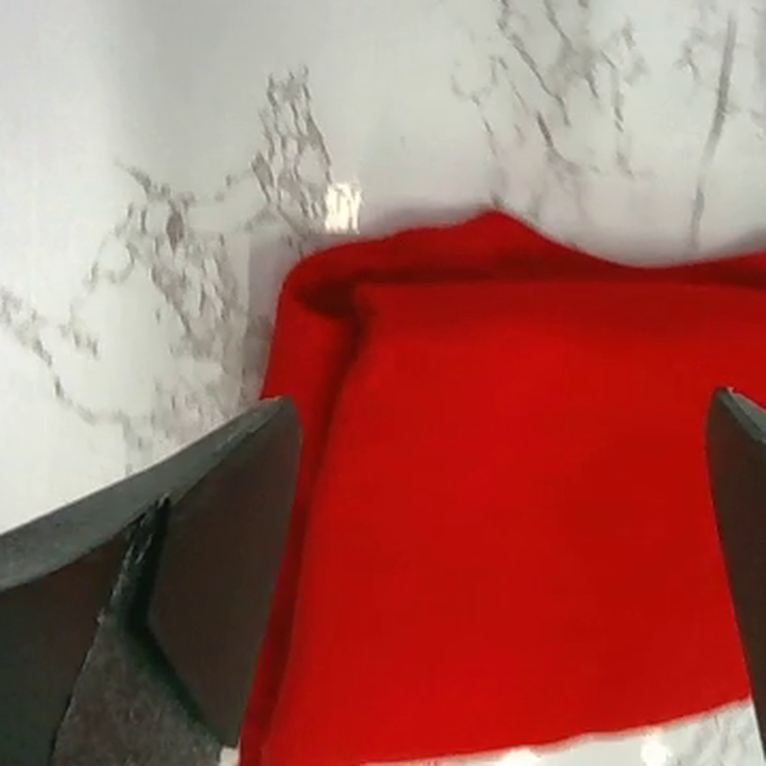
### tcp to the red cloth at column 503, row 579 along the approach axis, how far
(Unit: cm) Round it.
3

